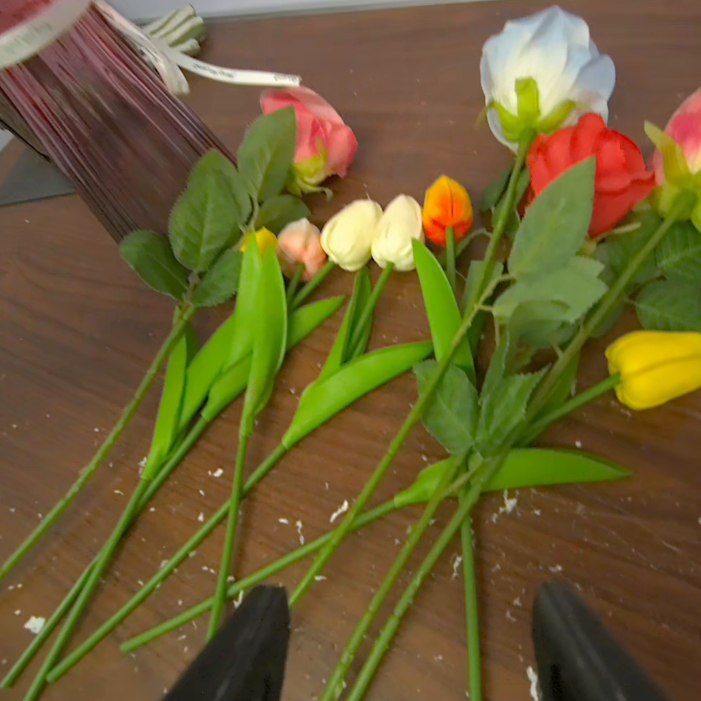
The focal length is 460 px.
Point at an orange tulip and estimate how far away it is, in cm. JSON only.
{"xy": [448, 210], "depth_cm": 28.7}
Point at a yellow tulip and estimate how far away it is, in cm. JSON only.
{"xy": [662, 363], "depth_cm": 20.9}
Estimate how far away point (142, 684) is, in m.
0.234
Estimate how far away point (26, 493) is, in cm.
31.5
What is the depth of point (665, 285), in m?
0.240
